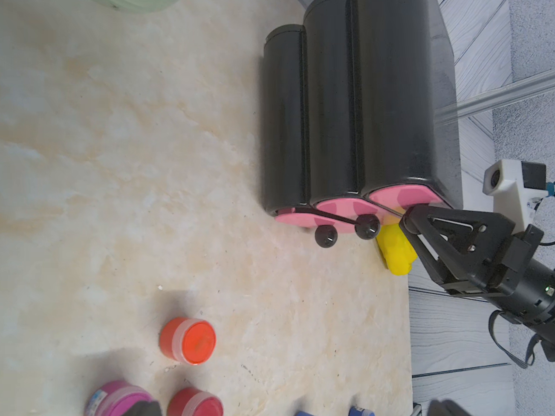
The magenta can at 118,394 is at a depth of 7.2 inches.
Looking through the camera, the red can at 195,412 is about 8.5 inches away.
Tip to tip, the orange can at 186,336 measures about 1.7 inches.
